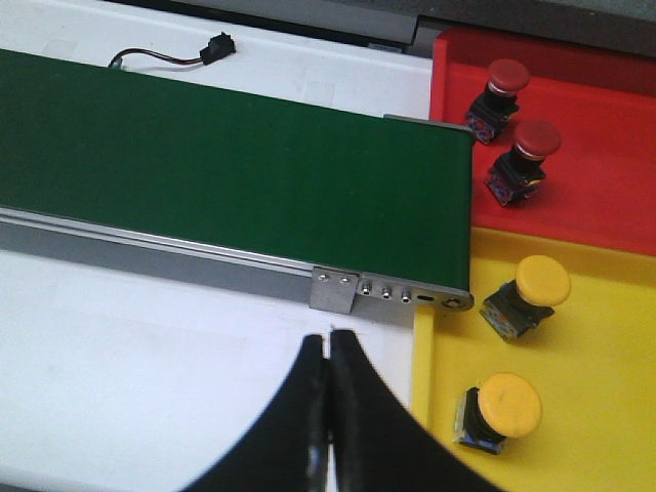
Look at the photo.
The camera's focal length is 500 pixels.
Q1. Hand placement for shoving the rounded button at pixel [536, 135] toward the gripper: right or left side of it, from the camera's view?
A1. Right.

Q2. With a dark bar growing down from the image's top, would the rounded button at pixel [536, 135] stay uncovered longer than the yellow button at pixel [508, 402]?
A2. No.

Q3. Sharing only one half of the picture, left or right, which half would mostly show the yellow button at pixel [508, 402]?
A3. Right.

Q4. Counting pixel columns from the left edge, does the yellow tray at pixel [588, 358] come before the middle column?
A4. No.

